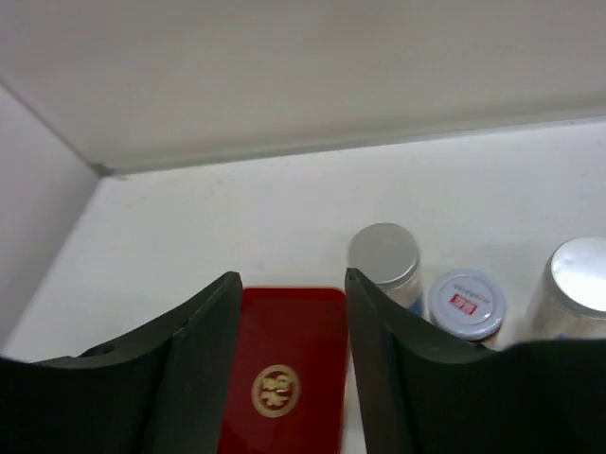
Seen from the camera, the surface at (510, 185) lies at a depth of 465 mm.
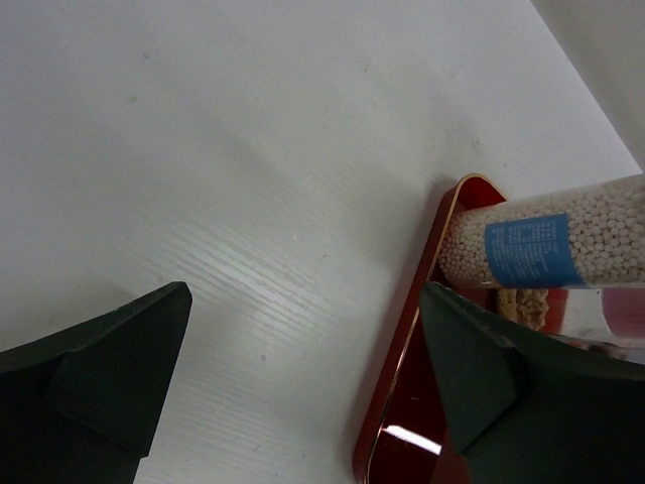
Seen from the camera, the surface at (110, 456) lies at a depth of 98 mm.
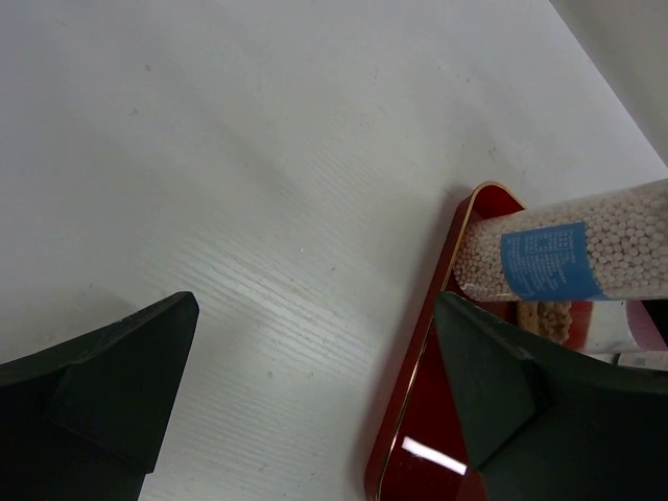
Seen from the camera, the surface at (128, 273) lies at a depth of 184 mm.
